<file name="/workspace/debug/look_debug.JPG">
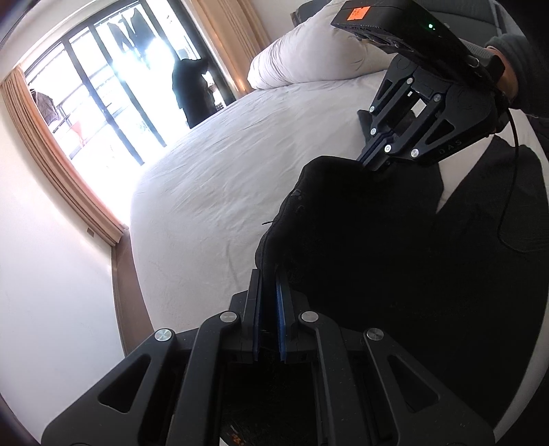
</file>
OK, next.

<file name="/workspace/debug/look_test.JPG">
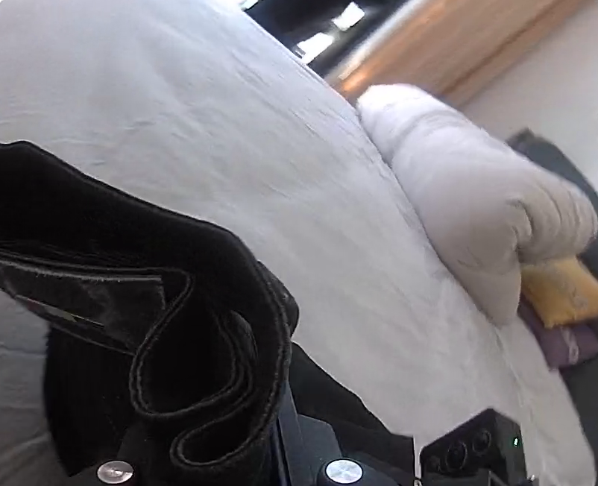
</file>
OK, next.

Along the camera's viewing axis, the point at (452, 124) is 61.7 inches out.
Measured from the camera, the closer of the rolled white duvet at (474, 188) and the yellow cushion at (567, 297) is the rolled white duvet.
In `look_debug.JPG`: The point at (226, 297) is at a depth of 9.9 inches.
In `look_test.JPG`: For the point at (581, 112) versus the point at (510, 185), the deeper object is the point at (581, 112).
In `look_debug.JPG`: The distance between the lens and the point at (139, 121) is 70.6 inches.
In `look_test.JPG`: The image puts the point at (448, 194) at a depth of 52.6 inches.
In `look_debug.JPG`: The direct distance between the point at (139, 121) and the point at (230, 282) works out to 93.6 inches.
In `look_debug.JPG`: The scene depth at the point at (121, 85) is 58.0 inches.
